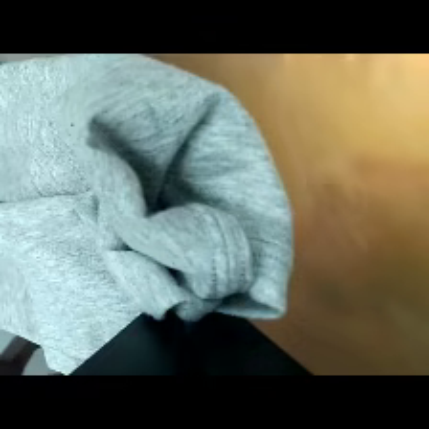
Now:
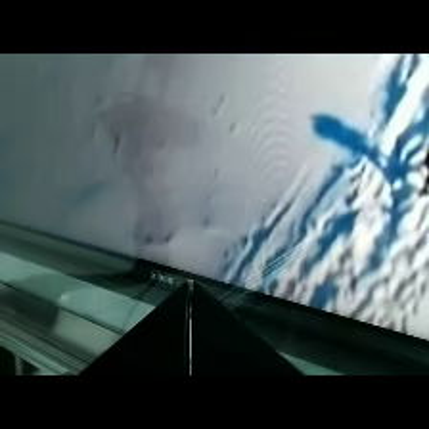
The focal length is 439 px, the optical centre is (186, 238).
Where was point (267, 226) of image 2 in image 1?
out of view
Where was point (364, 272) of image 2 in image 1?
out of view
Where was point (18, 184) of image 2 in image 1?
out of view
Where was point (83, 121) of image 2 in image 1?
out of view
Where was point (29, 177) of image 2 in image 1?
out of view
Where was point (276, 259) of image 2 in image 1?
out of view
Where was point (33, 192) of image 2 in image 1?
out of view
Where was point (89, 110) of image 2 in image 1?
out of view
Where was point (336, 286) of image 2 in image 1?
out of view
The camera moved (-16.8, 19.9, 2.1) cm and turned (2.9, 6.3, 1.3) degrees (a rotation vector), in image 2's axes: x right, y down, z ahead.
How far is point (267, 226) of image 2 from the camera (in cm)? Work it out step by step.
Match in image 1: out of view, so can't triangulate
Estimated depth ≈ 32.1 cm
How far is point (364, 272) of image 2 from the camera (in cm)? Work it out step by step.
Match in image 1: out of view, so can't triangulate
Estimated depth ≈ 28.6 cm
